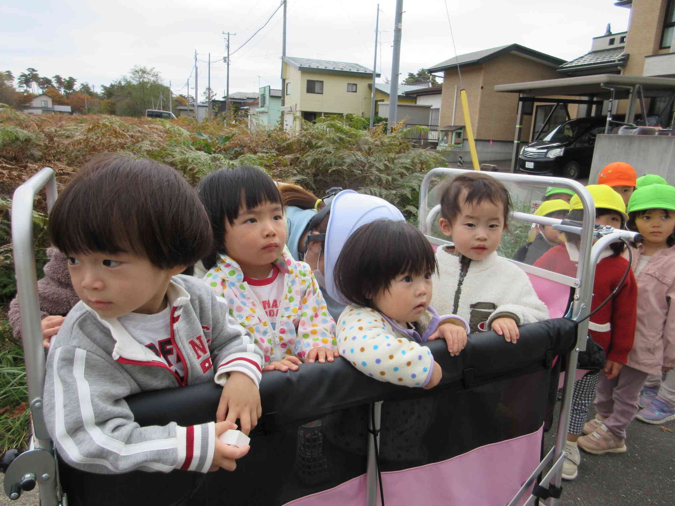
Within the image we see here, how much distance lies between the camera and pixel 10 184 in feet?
11.1

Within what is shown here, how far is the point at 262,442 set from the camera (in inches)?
43.3

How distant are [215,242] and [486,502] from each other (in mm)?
1327

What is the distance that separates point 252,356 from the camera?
1.14 m

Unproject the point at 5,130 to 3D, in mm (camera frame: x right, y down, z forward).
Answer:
(-2744, -1014, 3682)

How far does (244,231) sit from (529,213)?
1.56 m

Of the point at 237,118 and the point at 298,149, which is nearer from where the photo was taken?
the point at 298,149

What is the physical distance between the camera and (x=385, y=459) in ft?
4.30

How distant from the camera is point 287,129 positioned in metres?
6.23

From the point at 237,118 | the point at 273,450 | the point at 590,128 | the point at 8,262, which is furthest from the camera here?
the point at 590,128

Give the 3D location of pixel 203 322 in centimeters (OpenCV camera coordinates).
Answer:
(-36, 19, 120)

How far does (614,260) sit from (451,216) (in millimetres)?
1010

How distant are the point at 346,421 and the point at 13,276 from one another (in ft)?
10.5

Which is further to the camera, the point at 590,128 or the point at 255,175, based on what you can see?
the point at 590,128

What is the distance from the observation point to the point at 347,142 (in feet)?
18.3

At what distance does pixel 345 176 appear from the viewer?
5.18 meters

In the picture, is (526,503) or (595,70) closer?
(526,503)

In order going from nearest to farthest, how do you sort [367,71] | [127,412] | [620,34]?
[127,412] < [620,34] < [367,71]

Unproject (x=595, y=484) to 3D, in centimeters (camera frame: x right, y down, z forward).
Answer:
(140, 125, 242)

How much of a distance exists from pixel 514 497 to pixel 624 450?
151cm

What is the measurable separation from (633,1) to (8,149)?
22.2 metres

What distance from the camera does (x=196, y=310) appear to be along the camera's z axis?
1.18 m

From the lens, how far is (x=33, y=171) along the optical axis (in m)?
3.57
